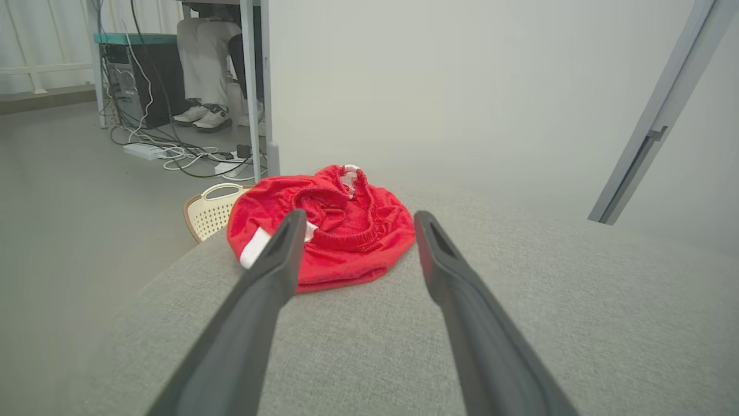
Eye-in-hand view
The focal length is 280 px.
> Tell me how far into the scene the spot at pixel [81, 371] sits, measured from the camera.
7.6in
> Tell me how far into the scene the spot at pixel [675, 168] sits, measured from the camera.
24.0in
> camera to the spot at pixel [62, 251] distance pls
33.3in
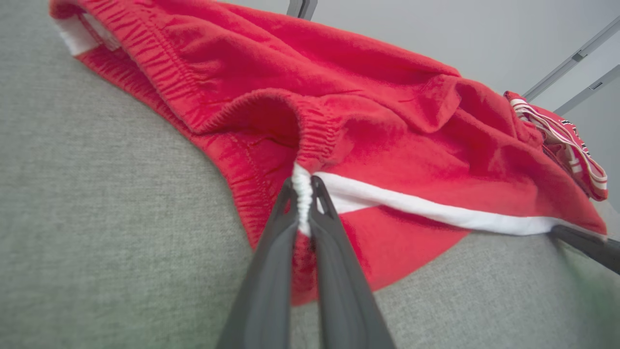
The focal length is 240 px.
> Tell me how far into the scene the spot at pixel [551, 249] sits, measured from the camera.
7.9in
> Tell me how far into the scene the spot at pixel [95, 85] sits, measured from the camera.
4.9in
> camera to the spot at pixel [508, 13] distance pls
26.1in
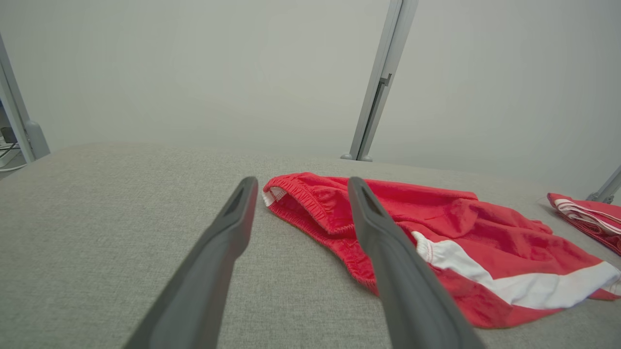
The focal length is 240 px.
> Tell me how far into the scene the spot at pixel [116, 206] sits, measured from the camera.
10.5in
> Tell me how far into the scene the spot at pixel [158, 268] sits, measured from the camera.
8.3in
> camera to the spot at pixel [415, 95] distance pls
27.5in
